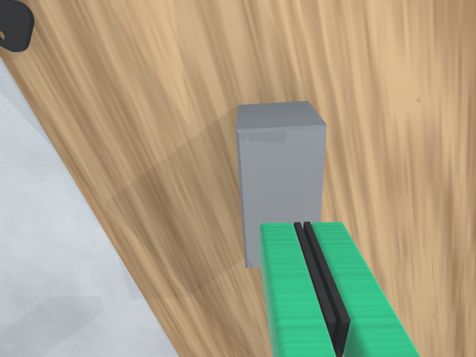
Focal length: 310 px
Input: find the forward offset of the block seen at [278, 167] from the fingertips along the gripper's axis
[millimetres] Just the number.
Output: 24
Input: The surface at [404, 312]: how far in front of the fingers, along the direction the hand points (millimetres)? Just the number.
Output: 61
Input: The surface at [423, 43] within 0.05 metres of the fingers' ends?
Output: No.
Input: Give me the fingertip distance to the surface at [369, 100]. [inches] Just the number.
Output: 3.2
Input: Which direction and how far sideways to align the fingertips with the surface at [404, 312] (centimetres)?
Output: 9.1 right
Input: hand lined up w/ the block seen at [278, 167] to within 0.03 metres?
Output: Yes.
